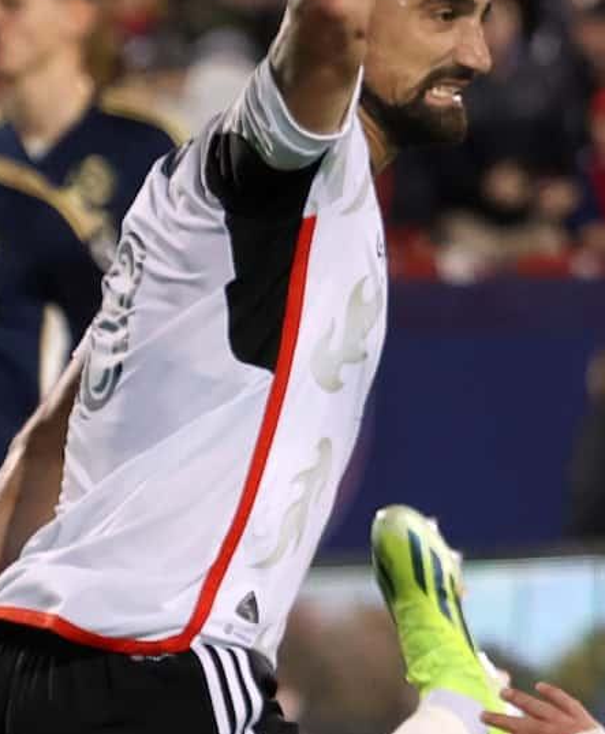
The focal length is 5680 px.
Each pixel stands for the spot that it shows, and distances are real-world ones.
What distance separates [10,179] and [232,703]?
236 inches

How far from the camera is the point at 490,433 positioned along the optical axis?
21330mm

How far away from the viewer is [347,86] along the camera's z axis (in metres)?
7.34

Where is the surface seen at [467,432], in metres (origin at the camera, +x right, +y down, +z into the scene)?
(0.62, 0.25, 21.30)

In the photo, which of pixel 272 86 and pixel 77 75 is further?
pixel 77 75

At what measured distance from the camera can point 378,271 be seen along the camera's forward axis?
803cm

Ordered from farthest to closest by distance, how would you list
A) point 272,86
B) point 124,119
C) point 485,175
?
point 485,175
point 124,119
point 272,86

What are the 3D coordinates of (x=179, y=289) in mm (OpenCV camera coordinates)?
(-167, -106, 7732)

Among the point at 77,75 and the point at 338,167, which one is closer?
the point at 338,167

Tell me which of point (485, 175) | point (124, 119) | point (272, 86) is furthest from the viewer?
point (485, 175)

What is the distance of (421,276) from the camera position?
70.3 ft

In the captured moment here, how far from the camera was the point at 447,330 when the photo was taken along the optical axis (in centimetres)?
2132

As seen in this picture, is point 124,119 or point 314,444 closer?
point 314,444

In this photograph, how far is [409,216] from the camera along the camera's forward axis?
22984 mm

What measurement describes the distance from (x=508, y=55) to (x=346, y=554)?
153 inches

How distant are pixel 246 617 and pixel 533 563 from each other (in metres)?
10.2

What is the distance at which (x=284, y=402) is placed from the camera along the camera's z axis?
7729 mm

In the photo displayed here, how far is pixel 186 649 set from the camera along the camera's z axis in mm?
7698

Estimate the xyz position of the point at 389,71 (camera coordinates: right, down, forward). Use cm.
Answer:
(13, -43, 829)

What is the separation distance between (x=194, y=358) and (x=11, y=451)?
1445mm

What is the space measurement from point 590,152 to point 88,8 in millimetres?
7713

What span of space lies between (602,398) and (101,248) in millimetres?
6446

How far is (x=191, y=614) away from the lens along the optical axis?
7.69m
